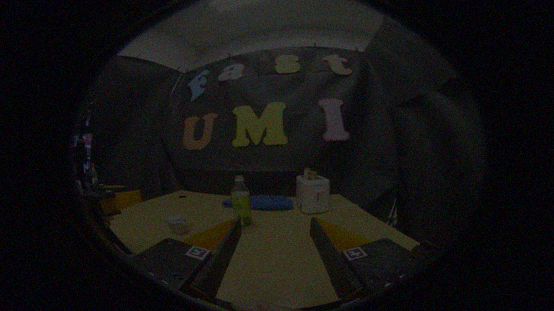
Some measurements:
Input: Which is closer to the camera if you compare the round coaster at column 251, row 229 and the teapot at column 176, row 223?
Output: The teapot.
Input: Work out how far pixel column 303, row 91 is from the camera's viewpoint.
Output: 804 mm.
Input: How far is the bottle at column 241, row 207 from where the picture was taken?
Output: 396 mm.
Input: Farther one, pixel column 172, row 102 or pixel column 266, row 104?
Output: Pixel column 172, row 102.
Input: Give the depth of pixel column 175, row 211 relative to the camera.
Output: 489 mm.
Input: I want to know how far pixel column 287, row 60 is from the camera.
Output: 835 mm.
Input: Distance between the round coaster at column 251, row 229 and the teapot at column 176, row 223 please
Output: 253 mm.
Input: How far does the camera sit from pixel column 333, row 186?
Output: 753 mm.
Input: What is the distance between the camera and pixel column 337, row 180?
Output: 744 mm.
